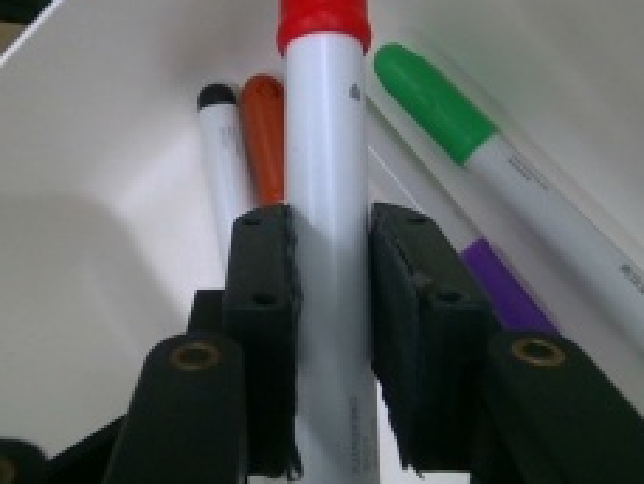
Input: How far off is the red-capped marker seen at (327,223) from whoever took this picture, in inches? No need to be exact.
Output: 4 inches
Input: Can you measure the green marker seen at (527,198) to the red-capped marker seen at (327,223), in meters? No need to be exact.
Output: 0.11 meters
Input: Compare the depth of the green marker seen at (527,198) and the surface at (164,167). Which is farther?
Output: the surface at (164,167)
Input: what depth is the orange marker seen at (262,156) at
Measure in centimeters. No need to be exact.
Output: 20 centimeters
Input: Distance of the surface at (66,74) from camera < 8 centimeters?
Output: no
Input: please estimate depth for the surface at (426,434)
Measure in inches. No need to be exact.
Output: 3 inches
